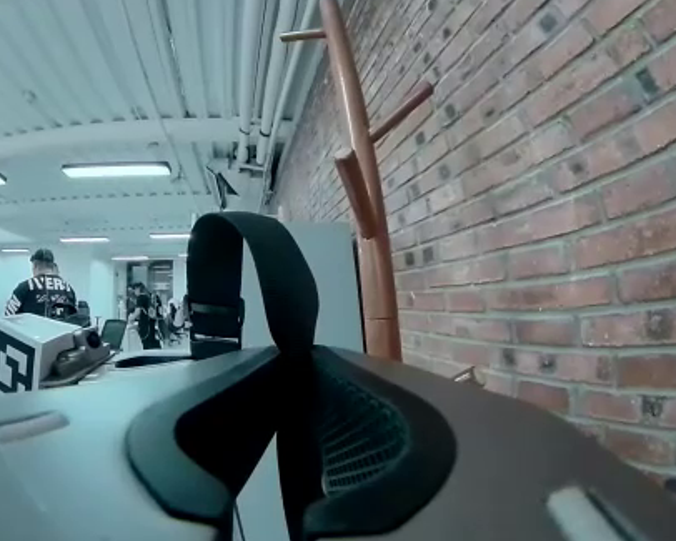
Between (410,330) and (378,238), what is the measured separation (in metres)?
0.58

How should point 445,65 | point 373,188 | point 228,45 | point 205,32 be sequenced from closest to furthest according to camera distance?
point 373,188 → point 445,65 → point 205,32 → point 228,45

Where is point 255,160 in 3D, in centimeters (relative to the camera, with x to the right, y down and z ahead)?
(-85.5, -114.9, 236.7)

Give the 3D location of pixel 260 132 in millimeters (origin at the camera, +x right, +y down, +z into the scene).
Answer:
(-612, -1114, 1765)

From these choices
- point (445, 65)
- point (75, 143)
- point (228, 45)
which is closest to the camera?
point (445, 65)

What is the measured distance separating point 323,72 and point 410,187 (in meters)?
1.01

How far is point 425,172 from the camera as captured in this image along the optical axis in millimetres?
603

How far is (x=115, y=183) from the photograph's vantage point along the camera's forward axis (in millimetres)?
2644

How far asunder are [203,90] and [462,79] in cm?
211.6

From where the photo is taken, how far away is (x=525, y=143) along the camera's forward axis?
0.35 metres

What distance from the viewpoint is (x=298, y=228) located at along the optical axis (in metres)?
0.83

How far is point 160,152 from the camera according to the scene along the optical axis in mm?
2281

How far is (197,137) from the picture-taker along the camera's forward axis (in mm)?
1970

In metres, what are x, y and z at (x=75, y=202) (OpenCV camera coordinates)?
(-4.124, -0.940, 2.610)

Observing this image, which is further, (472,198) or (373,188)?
(472,198)

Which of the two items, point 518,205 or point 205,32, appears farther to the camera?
point 205,32

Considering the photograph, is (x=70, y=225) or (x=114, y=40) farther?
(x=70, y=225)

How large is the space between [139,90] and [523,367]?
2777 mm

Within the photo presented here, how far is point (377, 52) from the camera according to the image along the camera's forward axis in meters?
0.67

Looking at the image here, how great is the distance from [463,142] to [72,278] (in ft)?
17.08

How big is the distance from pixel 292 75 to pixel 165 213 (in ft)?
10.18

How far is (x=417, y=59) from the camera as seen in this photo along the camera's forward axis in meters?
0.52

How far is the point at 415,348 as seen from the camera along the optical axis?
722 mm
